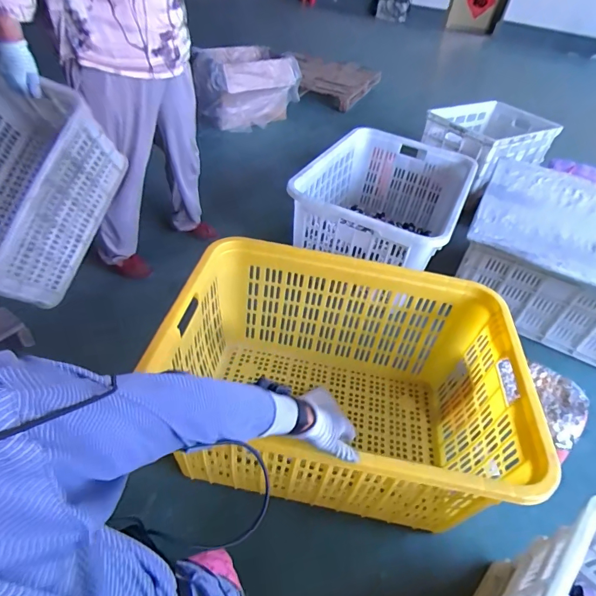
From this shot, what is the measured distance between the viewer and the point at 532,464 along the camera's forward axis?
2.524 ft

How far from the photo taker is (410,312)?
1.197m

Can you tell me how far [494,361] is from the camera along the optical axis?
1.005 meters

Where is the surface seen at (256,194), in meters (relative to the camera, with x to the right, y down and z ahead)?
(-0.252, -0.632, 2.392)

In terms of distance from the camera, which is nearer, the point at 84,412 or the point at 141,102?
the point at 84,412

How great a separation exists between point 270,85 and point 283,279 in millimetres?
1915

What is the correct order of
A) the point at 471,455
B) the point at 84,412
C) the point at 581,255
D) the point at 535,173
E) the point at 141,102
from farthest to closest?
the point at 535,173, the point at 581,255, the point at 141,102, the point at 471,455, the point at 84,412

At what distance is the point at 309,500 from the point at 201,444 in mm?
629

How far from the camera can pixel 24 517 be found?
0.214 metres

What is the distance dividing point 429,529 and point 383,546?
0.403 feet

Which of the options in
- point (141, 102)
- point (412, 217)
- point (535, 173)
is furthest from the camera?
point (412, 217)

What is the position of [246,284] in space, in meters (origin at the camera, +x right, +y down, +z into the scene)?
(-0.158, -0.041, 1.199)

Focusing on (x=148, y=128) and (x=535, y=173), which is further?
(x=535, y=173)

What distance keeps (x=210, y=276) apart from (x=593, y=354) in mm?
1446

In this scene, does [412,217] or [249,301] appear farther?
[412,217]

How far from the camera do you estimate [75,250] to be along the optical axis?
1127 millimetres

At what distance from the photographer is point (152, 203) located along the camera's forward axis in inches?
76.29

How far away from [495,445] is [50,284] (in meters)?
1.217

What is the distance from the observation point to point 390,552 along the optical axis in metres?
0.970

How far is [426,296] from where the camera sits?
1149mm

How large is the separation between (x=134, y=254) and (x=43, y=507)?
1.438 meters

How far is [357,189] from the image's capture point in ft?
6.833

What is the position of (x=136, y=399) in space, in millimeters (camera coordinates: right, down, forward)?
(-147, 92, 357)
